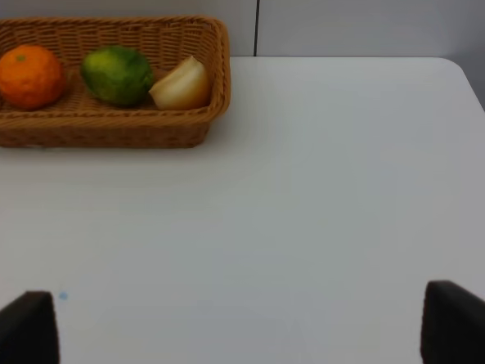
TCP to the orange-tan basket seen at (78,121) along tool axis:
37.2 cm
side offset the orange-tan basket seen at (78,121):
Left by 14.3 cm
